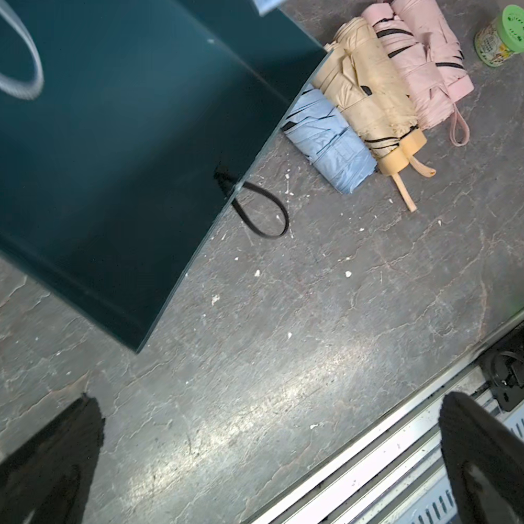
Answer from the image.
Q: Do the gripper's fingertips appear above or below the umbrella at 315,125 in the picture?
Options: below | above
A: below
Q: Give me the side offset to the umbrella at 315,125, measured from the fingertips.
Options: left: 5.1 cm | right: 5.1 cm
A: right: 5.1 cm
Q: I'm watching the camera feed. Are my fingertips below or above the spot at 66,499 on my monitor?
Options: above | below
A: above
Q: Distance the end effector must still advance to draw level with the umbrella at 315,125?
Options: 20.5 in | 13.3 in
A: 13.3 in
